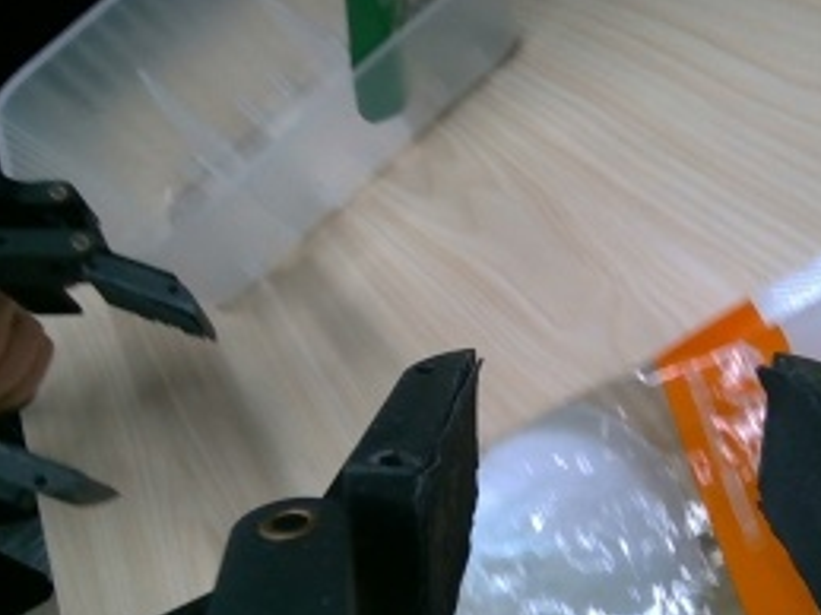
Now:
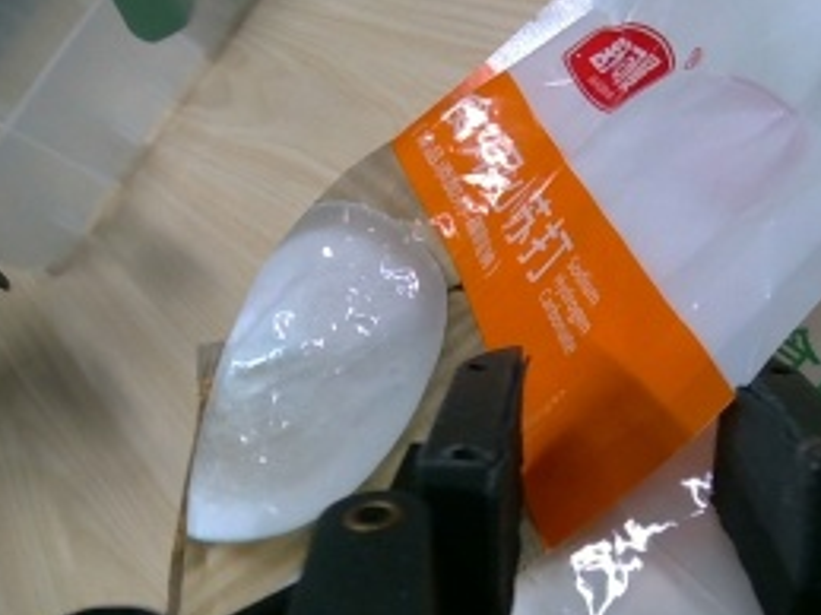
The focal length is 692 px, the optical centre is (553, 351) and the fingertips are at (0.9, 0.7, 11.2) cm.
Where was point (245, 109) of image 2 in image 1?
[448, 209]
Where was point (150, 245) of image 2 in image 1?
[329, 312]
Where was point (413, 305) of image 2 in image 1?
[667, 546]
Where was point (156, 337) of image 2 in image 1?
[319, 402]
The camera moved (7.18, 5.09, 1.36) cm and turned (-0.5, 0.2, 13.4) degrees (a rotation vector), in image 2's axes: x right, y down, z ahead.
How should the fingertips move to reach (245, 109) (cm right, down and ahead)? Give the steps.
In image 1: (448, 209)
Lens distortion: small
Without the rotation = (448, 209) rotated by (0.5, -0.2, -13.4) degrees = (415, 231)
Parallax in x = 415 - 245 = 170 px
Pixels from centre = 415 - 553 = -138 px
Depth = (focal length × move right - pixels from centre × move ahead) / parallax = (692 × 7.18 - (-138) × 1.36) / 170 = (4968.56 - (-187.68)) / 170 = 5156.24 / 170 = 30.3 cm
Right of the camera ≈ -13.7 cm
Down from the camera ≈ -10.7 cm
From the fingertips = (right, down, depth) - fingertips = (-13.7, -10.7, 30.3) - (0.9, 0.7, 11.2) = (-14.6, -11.4, 19.1) cm
Would the fingertips close on that exact spot? no
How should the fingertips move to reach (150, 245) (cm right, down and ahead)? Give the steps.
In image 1: (329, 312)
Lens distortion: small
Without the rotation = (329, 312) rotated by (0.5, -0.2, -13.4) degrees = (323, 359)
Parallax in x = 323 - 150 = 173 px
Pixels from centre = 323 - 553 = -230 px
Depth = (focal length × move right - pixels from centre × move ahead) / parallax = (692 × 7.18 - (-230) × 1.36) / 173 = (4968.56 - (-312.8)) / 173 = 5281.36 / 173 = 30.5 cm
Right of the camera = (x - centre x) × depth / focal length = (150 - 553) × 30.5 / 692 = -17.8 cm
Down from the camera = (y - centre y) × depth / focal length = (245 - 351) × 30.5 / 692 = -4.7 cm
From the fingertips = (right, down, depth) - fingertips = (-17.8, -4.7, 30.5) - (0.9, 0.7, 11.2) = (-18.7, -5.4, 19.3) cm
Would the fingertips close on that exact spot? no
